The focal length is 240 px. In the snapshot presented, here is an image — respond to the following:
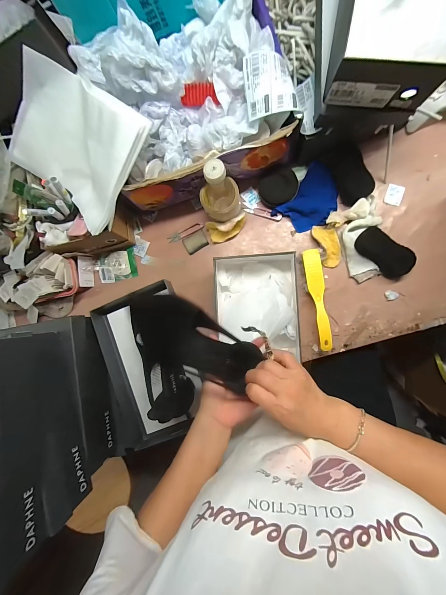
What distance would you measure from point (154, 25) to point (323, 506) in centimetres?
81.0

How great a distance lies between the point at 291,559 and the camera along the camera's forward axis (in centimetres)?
18.2

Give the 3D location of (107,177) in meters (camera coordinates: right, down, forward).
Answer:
(-0.236, -0.246, 0.499)

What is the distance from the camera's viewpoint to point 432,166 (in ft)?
1.82

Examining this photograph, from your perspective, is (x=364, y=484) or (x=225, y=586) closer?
(x=225, y=586)

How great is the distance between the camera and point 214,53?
46.3 cm

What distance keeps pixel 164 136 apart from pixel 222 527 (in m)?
0.62

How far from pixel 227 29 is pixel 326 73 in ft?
0.67

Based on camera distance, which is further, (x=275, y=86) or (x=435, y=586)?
(x=275, y=86)

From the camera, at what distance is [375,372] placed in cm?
55.9

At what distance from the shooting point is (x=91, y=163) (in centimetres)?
53.9

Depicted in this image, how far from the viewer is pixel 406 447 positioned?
0.948ft

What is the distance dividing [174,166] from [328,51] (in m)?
0.33

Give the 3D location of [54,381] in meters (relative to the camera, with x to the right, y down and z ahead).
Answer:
(-0.275, 0.138, 0.397)

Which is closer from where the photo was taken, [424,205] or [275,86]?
[275,86]

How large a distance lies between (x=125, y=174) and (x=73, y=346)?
0.35 m

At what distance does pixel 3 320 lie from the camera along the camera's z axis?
686mm

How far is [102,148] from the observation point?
49.0cm

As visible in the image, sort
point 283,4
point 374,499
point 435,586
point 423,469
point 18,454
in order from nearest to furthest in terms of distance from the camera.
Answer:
point 435,586, point 374,499, point 423,469, point 18,454, point 283,4

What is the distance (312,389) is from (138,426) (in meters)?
0.40

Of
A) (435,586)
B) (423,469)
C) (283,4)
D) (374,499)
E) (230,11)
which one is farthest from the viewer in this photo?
(283,4)

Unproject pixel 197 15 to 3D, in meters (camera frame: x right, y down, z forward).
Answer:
(-0.049, -0.538, 0.464)

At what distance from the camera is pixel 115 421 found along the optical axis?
0.53m
